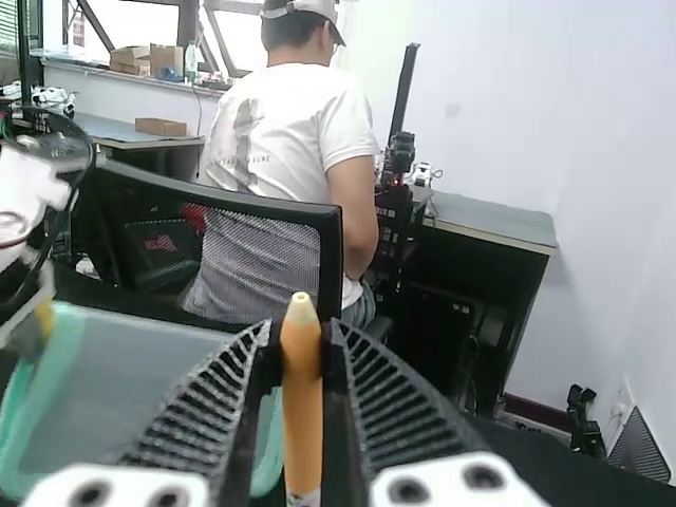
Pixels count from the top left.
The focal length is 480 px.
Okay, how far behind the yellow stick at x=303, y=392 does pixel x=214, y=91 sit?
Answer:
213 centimetres
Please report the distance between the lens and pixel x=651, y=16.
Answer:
153 centimetres
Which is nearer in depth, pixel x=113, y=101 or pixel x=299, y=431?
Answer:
pixel x=299, y=431
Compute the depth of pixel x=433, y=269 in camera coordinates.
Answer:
166 centimetres
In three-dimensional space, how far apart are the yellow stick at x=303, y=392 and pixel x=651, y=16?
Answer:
190 centimetres
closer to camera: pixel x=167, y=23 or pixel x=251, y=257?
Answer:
pixel x=251, y=257
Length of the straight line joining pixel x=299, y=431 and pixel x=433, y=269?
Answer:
157 centimetres
